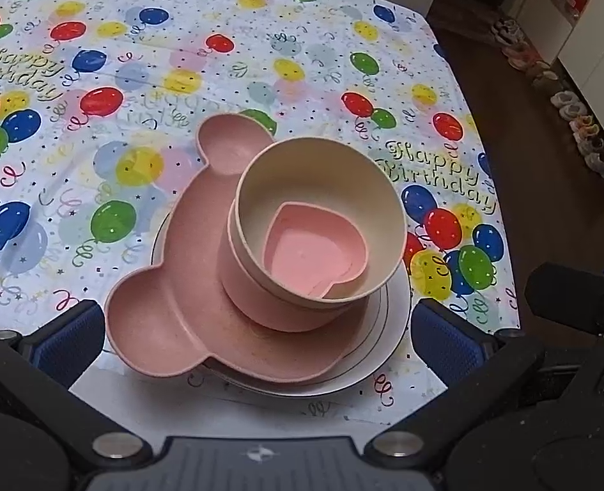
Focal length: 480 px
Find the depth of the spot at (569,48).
228.1 centimetres
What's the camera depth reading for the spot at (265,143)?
41.2 centimetres
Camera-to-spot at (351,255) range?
33.8 centimetres
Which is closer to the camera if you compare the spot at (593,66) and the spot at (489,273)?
The spot at (489,273)
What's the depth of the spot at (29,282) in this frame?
33.1 centimetres
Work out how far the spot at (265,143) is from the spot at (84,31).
31.4 centimetres
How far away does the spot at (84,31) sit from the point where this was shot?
51.2 centimetres
